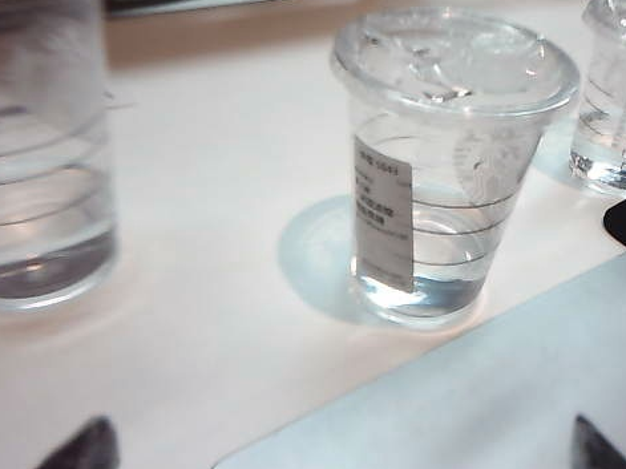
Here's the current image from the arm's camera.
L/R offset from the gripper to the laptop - Right by 87 millimetres
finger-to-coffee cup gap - 134 millimetres
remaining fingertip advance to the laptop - 109 millimetres
